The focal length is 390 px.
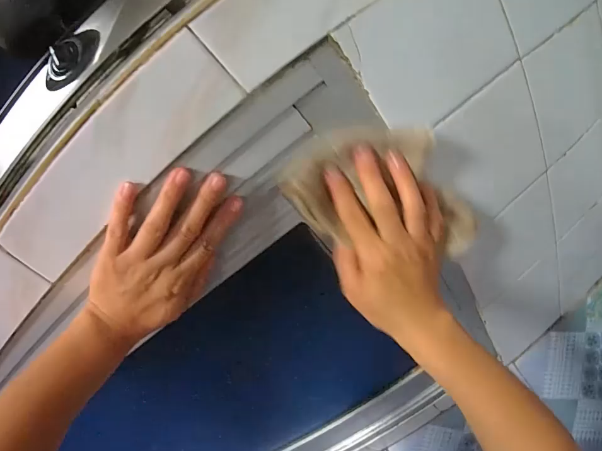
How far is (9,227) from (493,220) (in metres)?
0.47

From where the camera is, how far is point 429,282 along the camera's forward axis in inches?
12.64

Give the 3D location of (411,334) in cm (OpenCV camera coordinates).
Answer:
(9.5, 9.4, 31.6)

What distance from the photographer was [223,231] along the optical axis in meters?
0.31

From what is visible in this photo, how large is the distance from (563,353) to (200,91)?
0.77m

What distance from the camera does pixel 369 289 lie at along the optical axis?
12.71 inches

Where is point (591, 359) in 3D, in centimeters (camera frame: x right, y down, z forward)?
(56.5, 26.0, 56.6)

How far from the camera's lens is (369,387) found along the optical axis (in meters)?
0.61

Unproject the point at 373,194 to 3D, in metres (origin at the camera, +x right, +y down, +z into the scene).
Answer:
(0.058, -0.024, 0.306)

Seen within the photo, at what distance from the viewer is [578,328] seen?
610 mm

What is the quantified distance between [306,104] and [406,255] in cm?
14.4

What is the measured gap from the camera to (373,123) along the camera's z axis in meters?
0.29

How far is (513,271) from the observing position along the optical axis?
483mm

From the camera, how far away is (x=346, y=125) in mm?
295

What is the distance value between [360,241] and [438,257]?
76 millimetres

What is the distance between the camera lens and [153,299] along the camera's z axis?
0.29 meters
